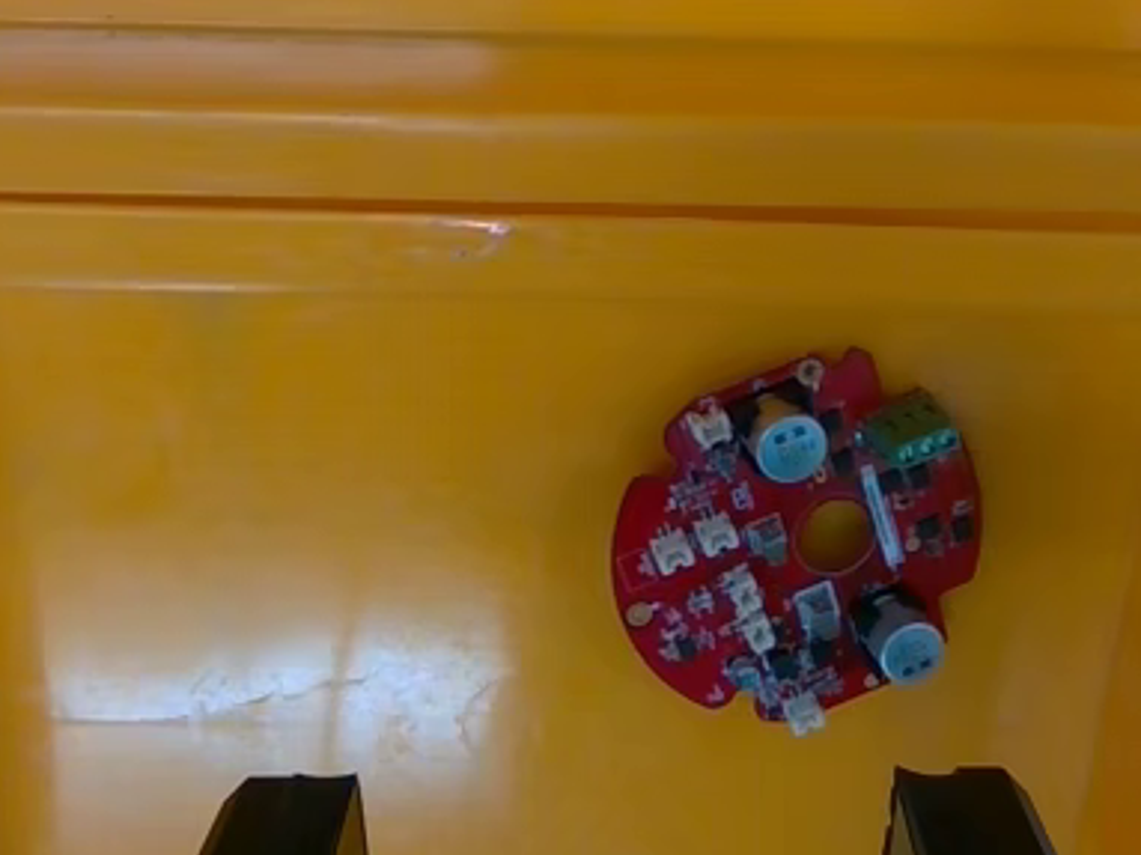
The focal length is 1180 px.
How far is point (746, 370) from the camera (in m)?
0.272
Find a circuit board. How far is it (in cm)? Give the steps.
Location: (725, 567)
Edge pixels: (627, 624), (969, 463)
Size in pixels = sqrt((969 - 627)^2 + (624 - 463)^2) = 378 px
True size: about 8.9 cm
Distance from the camera = focal length * true size / size in pixels = 1180 * 8.9 / 378 = 27.8 cm
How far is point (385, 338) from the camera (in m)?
0.266
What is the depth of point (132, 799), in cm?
30.1
